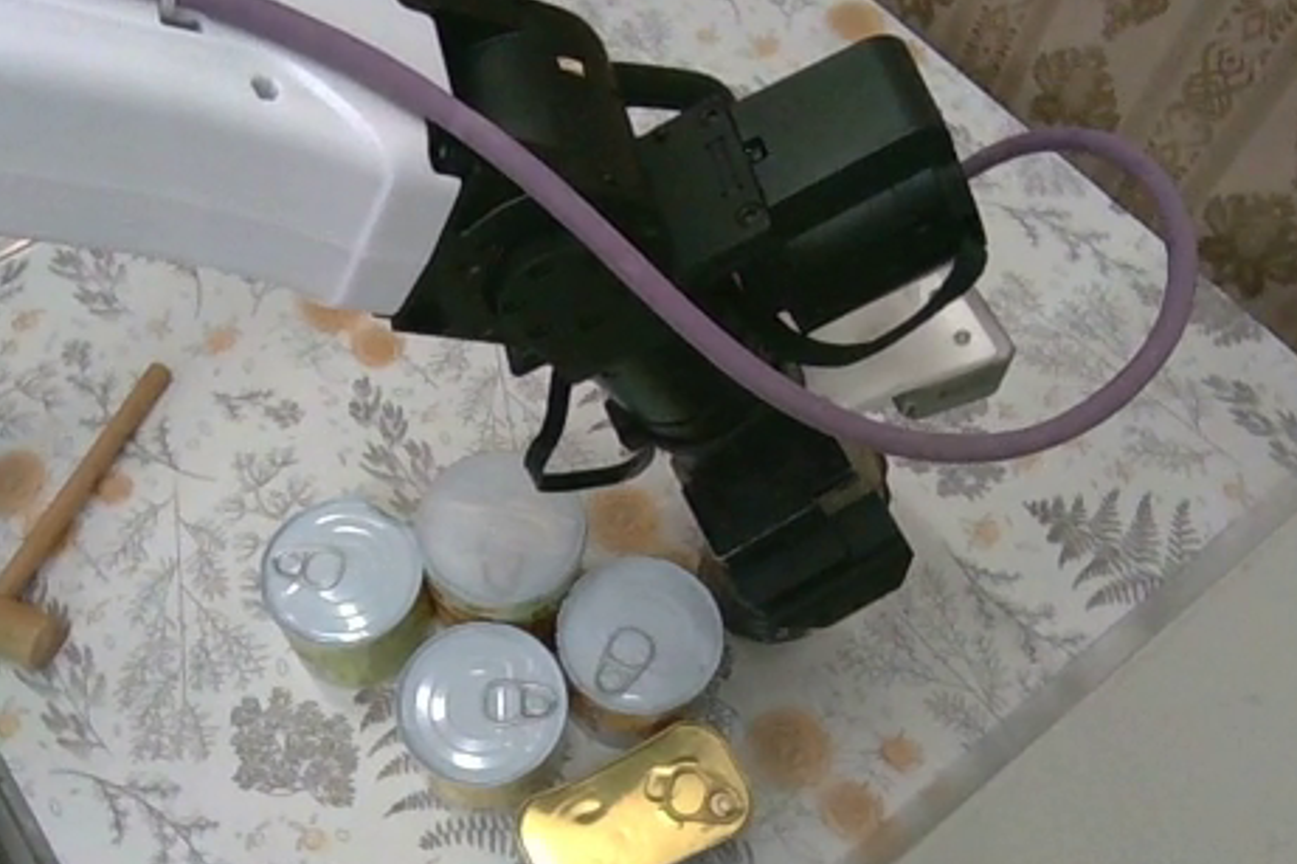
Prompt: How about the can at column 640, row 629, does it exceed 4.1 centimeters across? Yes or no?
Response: yes

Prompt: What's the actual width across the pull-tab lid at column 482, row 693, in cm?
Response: 7.3 centimeters

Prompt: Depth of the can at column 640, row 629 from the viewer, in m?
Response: 0.494 meters

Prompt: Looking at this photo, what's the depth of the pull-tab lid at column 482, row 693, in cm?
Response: 48.1 centimeters

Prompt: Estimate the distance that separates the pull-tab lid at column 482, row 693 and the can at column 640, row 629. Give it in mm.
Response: 76 millimeters

